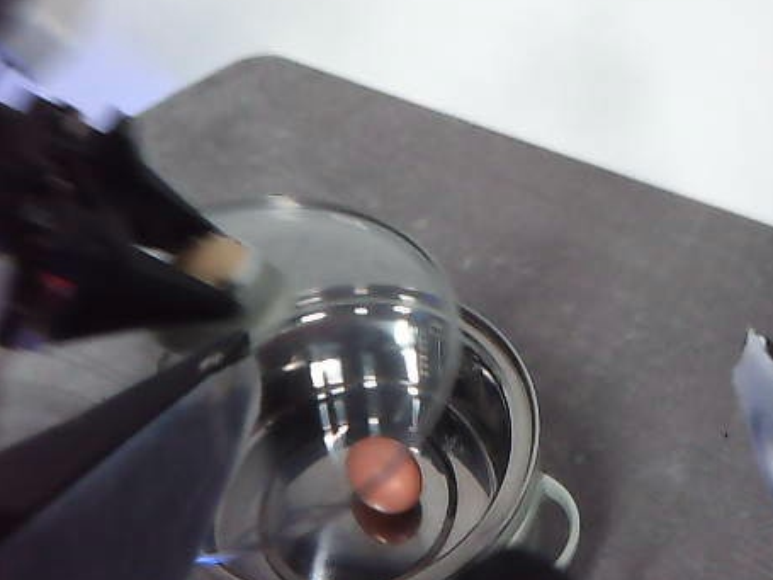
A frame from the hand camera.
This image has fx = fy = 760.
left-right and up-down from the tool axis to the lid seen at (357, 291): left: 0.100 m; down: 0.184 m
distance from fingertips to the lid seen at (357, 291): 0.427 m
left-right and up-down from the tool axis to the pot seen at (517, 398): right: 0.012 m; down: 0.222 m
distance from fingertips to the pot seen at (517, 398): 0.371 m
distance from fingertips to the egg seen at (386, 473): 0.426 m
